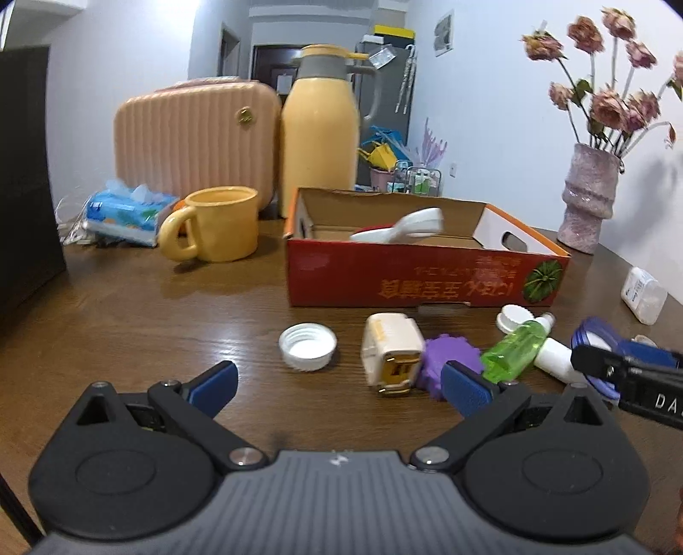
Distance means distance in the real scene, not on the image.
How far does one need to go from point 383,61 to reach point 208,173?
9.306 ft

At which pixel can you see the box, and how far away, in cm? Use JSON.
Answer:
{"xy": [427, 281], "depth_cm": 30.3}

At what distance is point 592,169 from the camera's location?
1.610 feet

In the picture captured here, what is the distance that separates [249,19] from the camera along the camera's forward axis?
3215 mm

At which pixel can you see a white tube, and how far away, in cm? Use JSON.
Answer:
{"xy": [555, 358], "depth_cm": 22.1}

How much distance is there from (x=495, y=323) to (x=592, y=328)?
0.125 meters

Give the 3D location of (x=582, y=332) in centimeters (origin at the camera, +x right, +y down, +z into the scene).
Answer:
(17.0, 3.3, 17.4)

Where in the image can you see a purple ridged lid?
(444, 356)

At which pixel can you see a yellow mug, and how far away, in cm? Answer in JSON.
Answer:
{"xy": [217, 224], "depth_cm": 35.7}

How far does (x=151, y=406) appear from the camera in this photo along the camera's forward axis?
80 mm

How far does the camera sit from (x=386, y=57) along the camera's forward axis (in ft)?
8.007

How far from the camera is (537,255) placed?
0.985 ft

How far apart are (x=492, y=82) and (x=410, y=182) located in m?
0.888

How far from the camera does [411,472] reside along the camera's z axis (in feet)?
0.178

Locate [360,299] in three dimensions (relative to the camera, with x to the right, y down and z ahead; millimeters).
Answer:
(20, 14, 308)

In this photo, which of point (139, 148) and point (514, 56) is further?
point (514, 56)

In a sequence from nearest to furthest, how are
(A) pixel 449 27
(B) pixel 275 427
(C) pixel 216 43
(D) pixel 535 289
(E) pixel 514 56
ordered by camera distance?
1. (B) pixel 275 427
2. (D) pixel 535 289
3. (E) pixel 514 56
4. (A) pixel 449 27
5. (C) pixel 216 43

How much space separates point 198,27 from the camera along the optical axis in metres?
1.908

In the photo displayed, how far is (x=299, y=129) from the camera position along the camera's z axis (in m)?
0.472

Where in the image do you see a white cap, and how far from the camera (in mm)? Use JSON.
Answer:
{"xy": [307, 345], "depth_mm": 241}

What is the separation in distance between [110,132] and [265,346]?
314.0 cm

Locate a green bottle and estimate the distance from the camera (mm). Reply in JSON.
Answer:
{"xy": [515, 348], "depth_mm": 222}
